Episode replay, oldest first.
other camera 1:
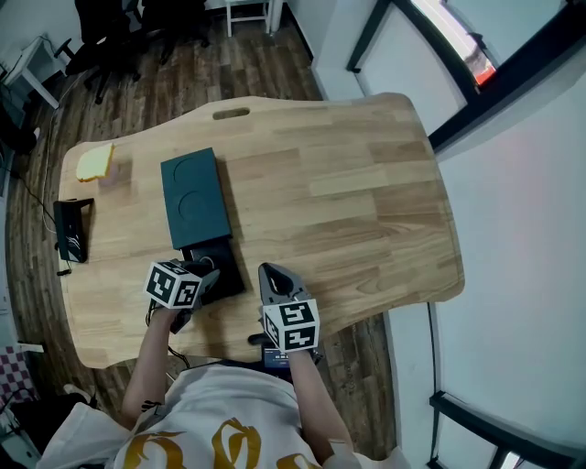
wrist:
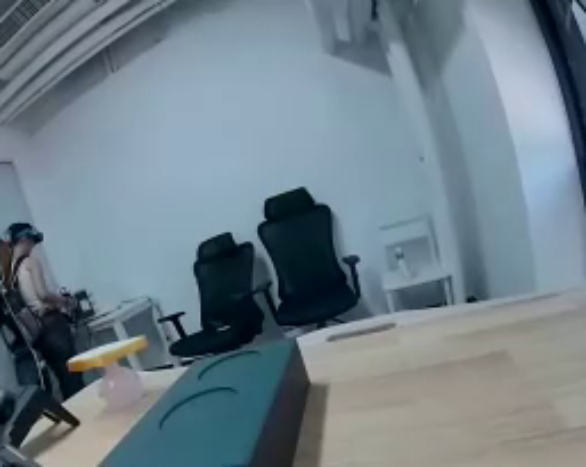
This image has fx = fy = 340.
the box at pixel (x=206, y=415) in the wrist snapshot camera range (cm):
27
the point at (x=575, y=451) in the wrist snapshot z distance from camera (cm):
17
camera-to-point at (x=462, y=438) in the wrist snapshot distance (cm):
23
